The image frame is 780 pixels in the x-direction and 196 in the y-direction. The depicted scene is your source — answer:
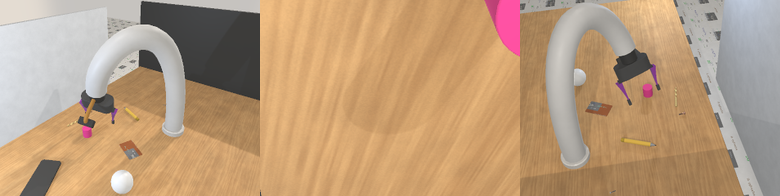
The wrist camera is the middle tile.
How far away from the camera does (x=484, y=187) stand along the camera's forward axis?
0.237 metres

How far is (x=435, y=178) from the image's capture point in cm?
22.6

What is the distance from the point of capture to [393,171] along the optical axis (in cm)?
21.9

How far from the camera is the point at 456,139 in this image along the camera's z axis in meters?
0.205

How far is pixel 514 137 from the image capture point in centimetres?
20.8

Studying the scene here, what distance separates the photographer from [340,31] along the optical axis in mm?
157
